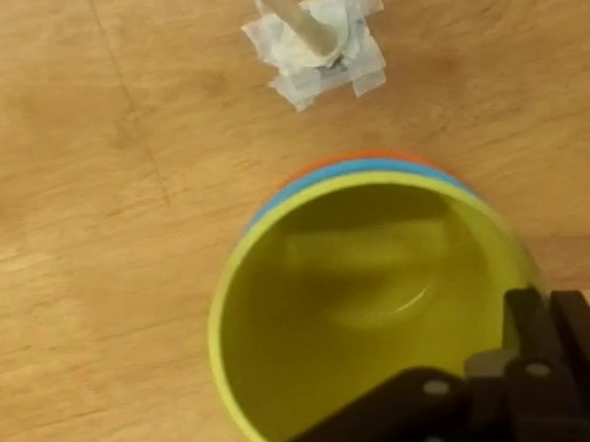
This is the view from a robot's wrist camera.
Which object, the surface at (x=540, y=30) or the surface at (x=49, y=325), has more distance to the camera? -> the surface at (x=49, y=325)
What is the distance between the camera and the surface at (x=311, y=122)? Give it in centimeters. -> 27.5 centimeters
Distance of the surface at (x=78, y=128) relative to the surface at (x=18, y=65)? Give it in centimeters. -> 2.9 centimeters
What's the camera's distance to the surface at (x=78, y=128)? Give it in centimeters. -> 28.5 centimeters
distance camera the surface at (x=13, y=214)
Give it in centimeters. -> 29.7 centimeters
Find the distance between the surface at (x=540, y=30) and the surface at (x=49, y=325). Give it in centimeters. -> 22.3 centimeters
Camera-to-surface at (x=18, y=65) range? Give it in centimeters. -> 28.1 centimeters
How far from the camera would you say the surface at (x=64, y=83) is? Give it in centimeters. -> 28.1 centimeters
